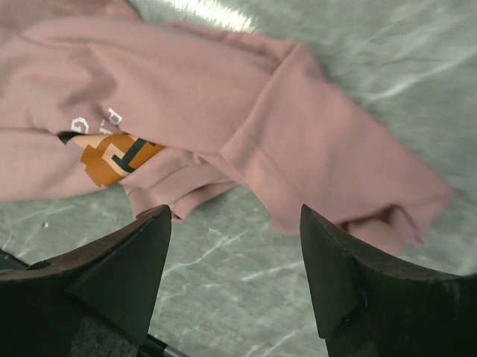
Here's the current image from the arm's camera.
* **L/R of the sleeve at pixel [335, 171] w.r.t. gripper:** right
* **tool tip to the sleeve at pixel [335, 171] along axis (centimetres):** 6.5
